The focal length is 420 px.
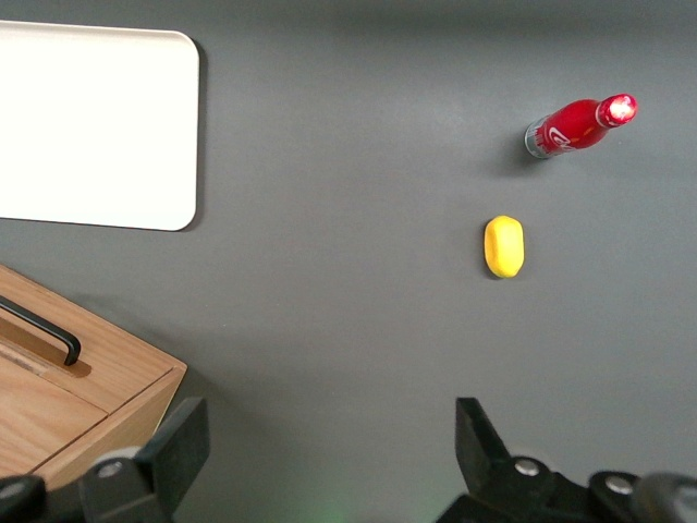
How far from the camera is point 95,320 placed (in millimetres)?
596

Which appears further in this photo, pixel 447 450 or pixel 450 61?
pixel 447 450

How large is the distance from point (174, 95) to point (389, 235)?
35.1 centimetres

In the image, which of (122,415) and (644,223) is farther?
(644,223)

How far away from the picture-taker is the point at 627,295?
583 mm

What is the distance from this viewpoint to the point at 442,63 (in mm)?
553

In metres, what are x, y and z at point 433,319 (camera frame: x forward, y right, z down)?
(0.597, 0.114, 0.082)

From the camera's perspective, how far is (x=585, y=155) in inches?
22.12

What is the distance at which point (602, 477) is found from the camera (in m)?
0.091

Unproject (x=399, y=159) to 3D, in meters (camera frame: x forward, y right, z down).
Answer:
(0.571, 0.062, -0.139)

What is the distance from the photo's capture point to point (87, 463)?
40.7cm

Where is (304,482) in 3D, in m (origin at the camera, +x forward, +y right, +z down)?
(0.635, -0.075, 0.335)

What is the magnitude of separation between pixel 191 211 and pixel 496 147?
16.91 inches

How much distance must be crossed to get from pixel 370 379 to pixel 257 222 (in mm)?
278

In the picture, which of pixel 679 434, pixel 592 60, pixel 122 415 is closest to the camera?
pixel 122 415

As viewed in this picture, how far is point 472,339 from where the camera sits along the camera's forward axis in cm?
59.8

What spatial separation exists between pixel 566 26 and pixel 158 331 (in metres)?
0.701

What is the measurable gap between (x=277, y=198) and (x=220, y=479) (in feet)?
1.436

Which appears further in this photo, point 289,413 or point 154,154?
point 289,413

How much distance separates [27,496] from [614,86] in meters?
0.681

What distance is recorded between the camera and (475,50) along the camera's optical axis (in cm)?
54.9

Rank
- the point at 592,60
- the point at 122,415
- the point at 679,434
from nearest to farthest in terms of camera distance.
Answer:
the point at 122,415
the point at 592,60
the point at 679,434

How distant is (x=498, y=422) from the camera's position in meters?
0.612
